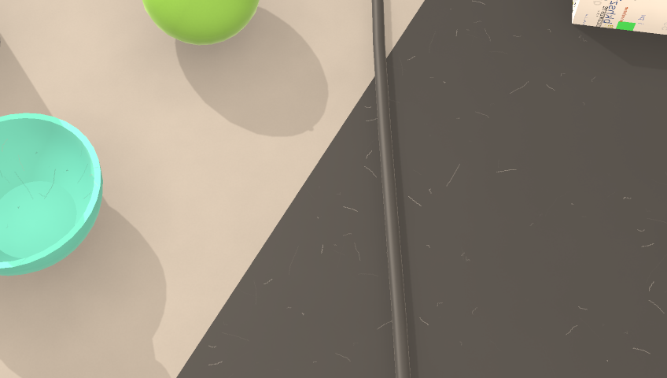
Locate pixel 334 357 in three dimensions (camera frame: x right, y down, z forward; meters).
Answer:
(0.001, 0.077, 0.413)

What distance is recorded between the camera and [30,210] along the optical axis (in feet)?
1.471

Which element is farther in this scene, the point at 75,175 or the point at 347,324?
the point at 75,175

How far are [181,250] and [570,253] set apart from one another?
19.0 cm

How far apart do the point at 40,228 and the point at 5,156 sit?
42mm

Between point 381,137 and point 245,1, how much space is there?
0.330 feet

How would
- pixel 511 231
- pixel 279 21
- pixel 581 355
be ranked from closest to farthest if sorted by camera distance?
pixel 581 355 → pixel 511 231 → pixel 279 21

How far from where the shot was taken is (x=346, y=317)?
0.422 m

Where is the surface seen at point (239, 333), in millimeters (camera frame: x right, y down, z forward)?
(-44, 67, 419)

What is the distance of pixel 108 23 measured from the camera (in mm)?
511

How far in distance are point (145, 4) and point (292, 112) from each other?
95 mm

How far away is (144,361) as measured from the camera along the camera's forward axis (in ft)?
1.357

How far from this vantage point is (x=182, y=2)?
45.7 centimetres

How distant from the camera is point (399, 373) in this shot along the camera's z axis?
402mm

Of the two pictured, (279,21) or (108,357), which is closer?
(108,357)

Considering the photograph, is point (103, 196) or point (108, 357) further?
point (103, 196)

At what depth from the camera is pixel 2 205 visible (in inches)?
17.72

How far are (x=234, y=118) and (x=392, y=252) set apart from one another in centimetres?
11.6

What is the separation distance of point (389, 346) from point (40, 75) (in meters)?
0.244

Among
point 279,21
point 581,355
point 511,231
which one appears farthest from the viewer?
point 279,21

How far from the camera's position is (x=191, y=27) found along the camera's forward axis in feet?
1.528

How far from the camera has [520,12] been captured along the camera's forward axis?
0.510 metres

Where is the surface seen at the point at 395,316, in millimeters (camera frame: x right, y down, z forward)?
(29, 59, 416)
